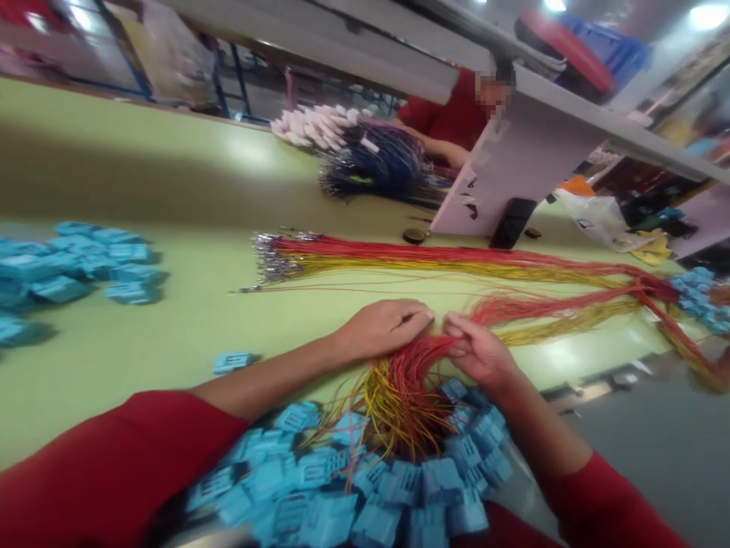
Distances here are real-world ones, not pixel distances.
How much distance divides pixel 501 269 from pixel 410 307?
31.5 cm

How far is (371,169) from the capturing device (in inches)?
25.24

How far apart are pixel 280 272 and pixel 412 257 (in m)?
0.216

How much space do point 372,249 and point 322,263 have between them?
0.302 ft

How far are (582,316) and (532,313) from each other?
0.474 ft

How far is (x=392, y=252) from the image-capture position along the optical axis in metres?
0.465

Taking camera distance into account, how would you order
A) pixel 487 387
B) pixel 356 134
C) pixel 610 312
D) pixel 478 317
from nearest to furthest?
pixel 487 387 → pixel 478 317 → pixel 610 312 → pixel 356 134

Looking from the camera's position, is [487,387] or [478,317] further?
[478,317]

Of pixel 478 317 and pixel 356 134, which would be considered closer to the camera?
pixel 478 317

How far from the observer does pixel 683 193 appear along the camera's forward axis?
1090 mm

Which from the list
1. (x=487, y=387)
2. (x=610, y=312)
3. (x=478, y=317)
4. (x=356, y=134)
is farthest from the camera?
(x=356, y=134)

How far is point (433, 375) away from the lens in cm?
30.8

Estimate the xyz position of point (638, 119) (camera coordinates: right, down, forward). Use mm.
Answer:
(343, -267, 223)

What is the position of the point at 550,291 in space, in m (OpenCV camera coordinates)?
(0.415, 0.054, 0.458)

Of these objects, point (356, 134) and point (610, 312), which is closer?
point (610, 312)

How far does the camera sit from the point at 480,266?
471 mm

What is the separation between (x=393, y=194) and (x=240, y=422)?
0.604m

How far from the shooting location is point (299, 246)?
1.440ft

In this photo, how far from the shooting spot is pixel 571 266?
543mm

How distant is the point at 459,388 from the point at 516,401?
2.68 inches

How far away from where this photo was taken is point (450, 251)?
0.496 metres

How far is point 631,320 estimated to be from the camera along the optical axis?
0.430m

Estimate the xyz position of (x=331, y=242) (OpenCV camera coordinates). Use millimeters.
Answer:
(-54, -73, 464)
